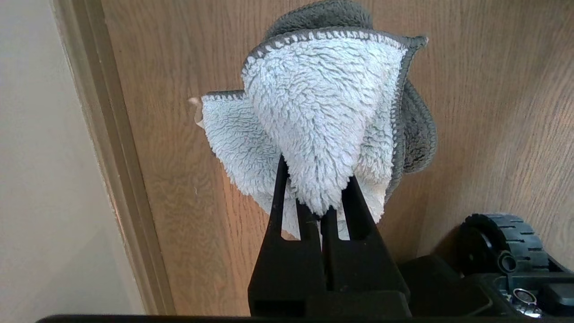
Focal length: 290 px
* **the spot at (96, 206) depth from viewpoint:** 429 millimeters
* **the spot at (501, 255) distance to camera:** 386 millimeters
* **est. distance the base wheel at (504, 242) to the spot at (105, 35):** 636 millimeters
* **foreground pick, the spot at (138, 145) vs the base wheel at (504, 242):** The base wheel at (504, 242)
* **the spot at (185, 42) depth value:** 413 millimeters
